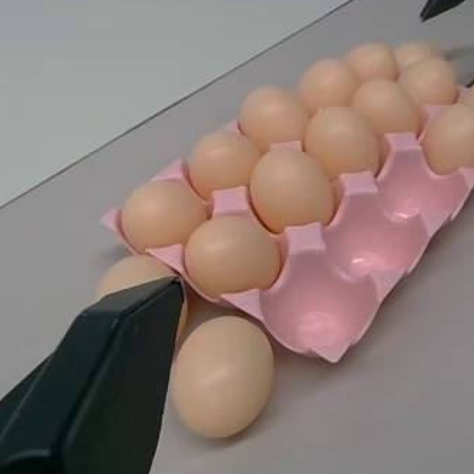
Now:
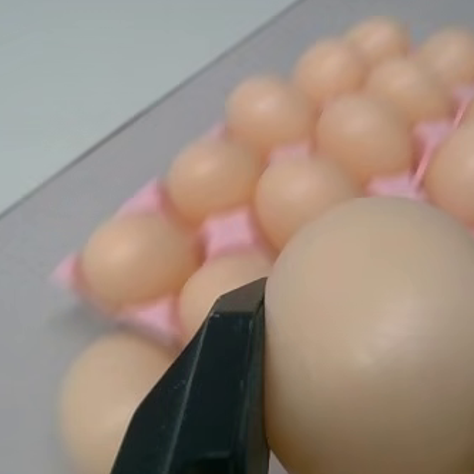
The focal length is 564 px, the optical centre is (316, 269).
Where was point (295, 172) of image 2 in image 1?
[281, 163]
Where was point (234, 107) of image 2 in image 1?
[247, 108]
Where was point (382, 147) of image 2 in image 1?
[353, 149]
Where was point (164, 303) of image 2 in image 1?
[176, 248]
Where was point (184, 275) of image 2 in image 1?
[193, 229]
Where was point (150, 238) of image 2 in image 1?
[171, 200]
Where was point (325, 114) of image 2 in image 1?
[313, 120]
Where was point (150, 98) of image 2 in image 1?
[188, 90]
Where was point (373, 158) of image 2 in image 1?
[346, 157]
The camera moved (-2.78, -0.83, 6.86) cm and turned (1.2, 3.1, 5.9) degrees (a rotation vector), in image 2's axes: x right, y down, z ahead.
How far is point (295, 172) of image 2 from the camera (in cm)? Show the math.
Same point in image 1: (281, 163)
Lens distortion: small
With the camera's turn undone = (281, 163) rotated by (-1.2, -3.1, -5.9) degrees = (240, 180)
Parallax in x = 240 - 295 = -55 px
Pixels from centre = 240 - 316 = -76 px
Depth = (focal length * move right - pixels from centre * move ahead) / parallax = (564 * (-2.78) - (-76) * 6.86) / (-55) = (-1567.92 - (-521.36)) / (-55) = -1046.56 / (-55) = 19.0 cm
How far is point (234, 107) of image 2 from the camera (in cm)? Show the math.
Same point in image 1: (247, 108)
Lens distortion: small
With the camera's turn undone = (247, 108) rotated by (-1.2, -3.1, -5.9) degrees = (201, 129)
Parallax in x = 201 - 234 = -33 px
Pixels from centre = 201 - 316 = -115 px
Depth = (focal length * move right - pixels from centre * move ahead) / parallax = (564 * (-2.78) - (-115) * 6.86) / (-33) = (-1567.92 - (-788.9)) / (-33) = -779.02 / (-33) = 23.6 cm
